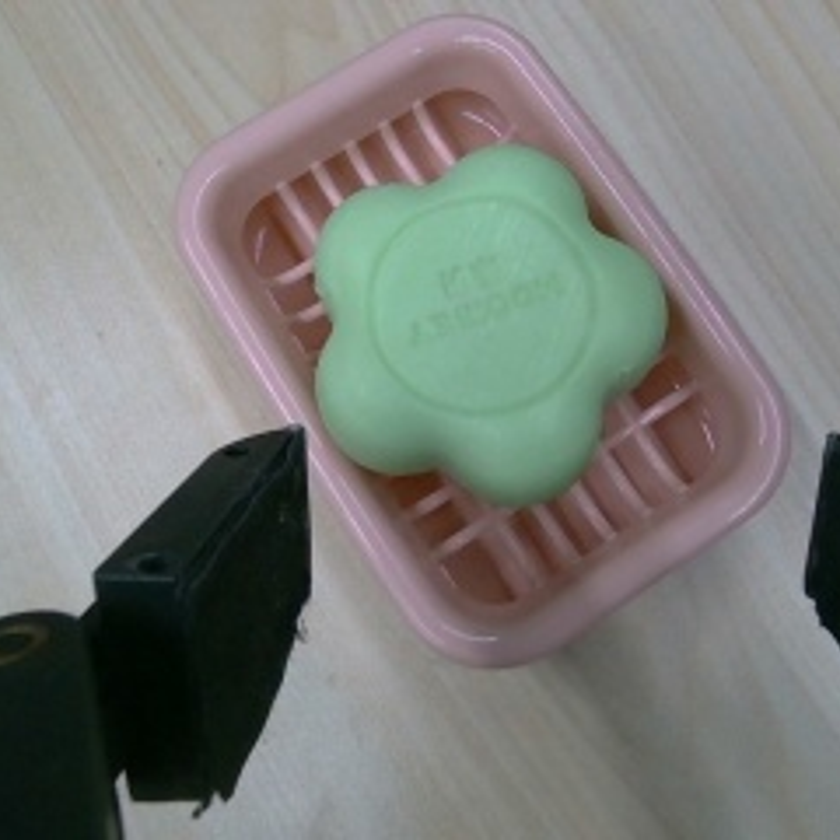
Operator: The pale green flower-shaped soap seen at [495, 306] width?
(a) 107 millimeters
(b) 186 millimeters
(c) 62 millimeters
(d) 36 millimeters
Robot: (c)
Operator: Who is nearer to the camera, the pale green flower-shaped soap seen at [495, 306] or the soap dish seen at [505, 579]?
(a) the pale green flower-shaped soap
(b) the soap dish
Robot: (a)
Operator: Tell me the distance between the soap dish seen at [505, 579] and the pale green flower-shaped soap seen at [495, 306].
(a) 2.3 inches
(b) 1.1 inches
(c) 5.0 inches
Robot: (a)
